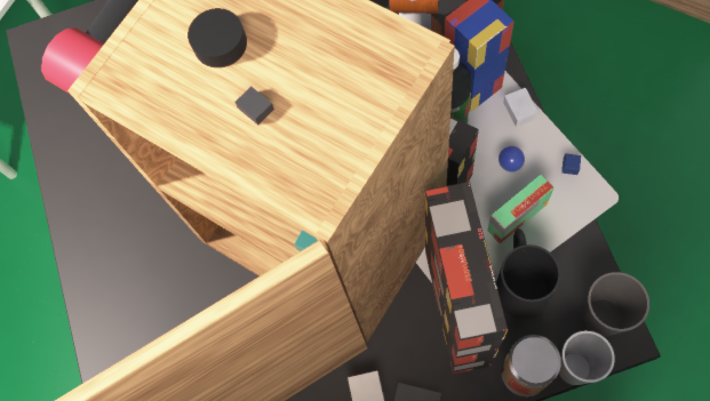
the block near (520, 107) depth estimate: 128.5 cm
depth to the spot at pixel (290, 105): 77.7 cm
the cup near (615, 304) depth: 118.9 cm
estimated depth of the box near (480, 43): 112.9 cm
depth separation the spot at pixel (427, 86) to the spot at pixel (292, 390): 38.0 cm
sensor-to-spot at pixel (409, 82) distance: 77.5 cm
the spot at pixel (635, 302) observed depth: 113.0 cm
